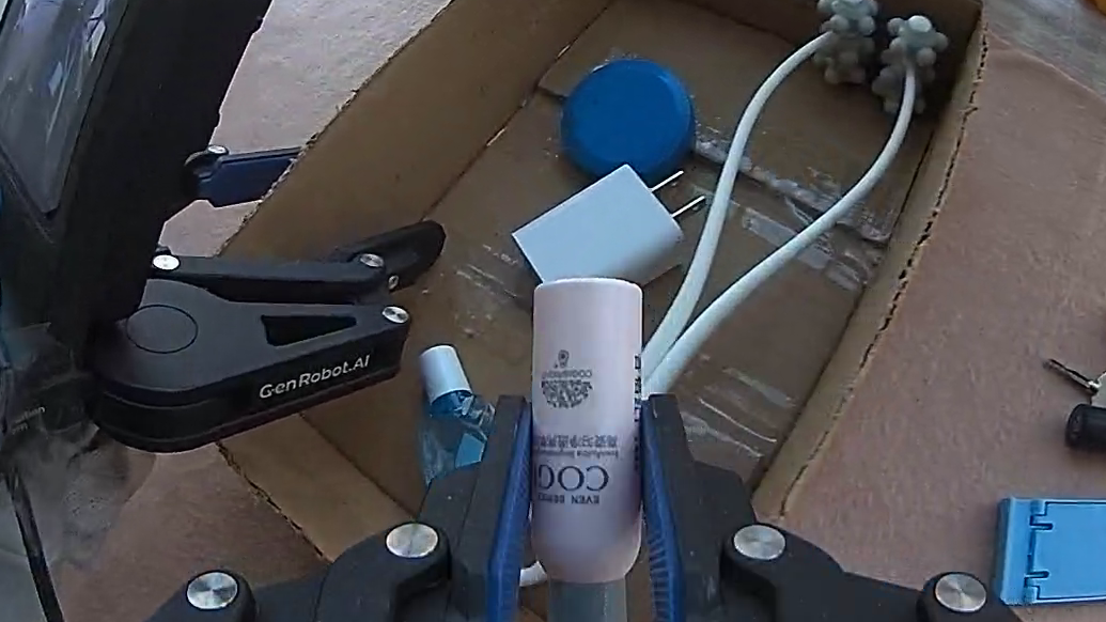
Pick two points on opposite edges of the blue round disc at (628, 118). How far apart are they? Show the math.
Physical size: about 5.2 cm
Edge pixels: (561, 109), (696, 128)
Apparent size = sqrt((696 - 561)^2 + (128 - 109)^2) = 136 px
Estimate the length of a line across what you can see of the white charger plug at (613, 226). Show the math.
Physical size: about 3.7 cm
Edge pixels: (589, 186), (648, 282)
Apparent size = sqrt((648 - 589)^2 + (282 - 186)^2) = 113 px
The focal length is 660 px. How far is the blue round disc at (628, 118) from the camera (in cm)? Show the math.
Distance from the camera = focal length * physical size / apparent size = 660 * 5.2 / 136 = 25.2 cm
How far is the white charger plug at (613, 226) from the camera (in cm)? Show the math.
Distance from the camera = focal length * physical size / apparent size = 660 * 3.7 / 113 = 21.6 cm
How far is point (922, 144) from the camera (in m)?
0.233
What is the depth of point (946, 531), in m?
0.175
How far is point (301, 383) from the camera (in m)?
0.142
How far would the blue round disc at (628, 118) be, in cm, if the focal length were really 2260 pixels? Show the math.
Distance from the camera = focal length * physical size / apparent size = 2260 * 5.2 / 136 = 86.4 cm
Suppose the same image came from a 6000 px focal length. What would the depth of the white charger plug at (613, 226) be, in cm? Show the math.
Distance from the camera = focal length * physical size / apparent size = 6000 * 3.7 / 113 = 196.5 cm
